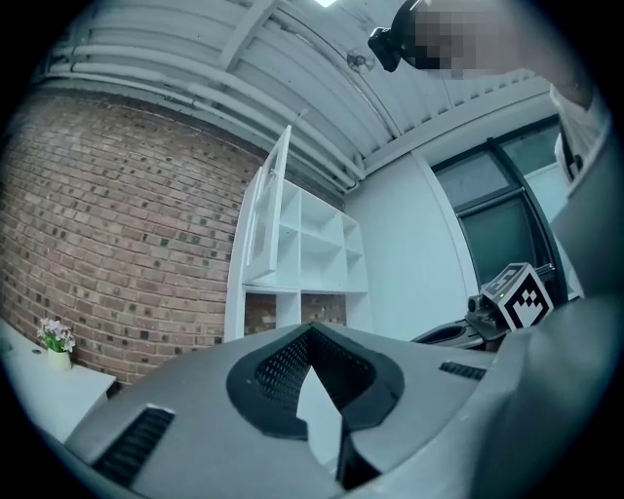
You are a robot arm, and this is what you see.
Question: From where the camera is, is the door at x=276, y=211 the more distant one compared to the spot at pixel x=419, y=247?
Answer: nope

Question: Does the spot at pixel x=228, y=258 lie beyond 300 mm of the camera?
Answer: yep

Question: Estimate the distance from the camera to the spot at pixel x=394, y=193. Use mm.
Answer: 1447 mm

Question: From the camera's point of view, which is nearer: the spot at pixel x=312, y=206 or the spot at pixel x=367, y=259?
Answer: the spot at pixel x=312, y=206

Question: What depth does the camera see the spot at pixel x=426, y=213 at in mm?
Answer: 1158 mm

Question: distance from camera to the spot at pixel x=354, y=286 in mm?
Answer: 1212 mm

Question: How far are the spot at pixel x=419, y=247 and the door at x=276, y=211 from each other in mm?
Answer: 1326 mm

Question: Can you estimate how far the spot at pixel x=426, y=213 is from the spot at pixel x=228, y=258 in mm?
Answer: 1652 mm

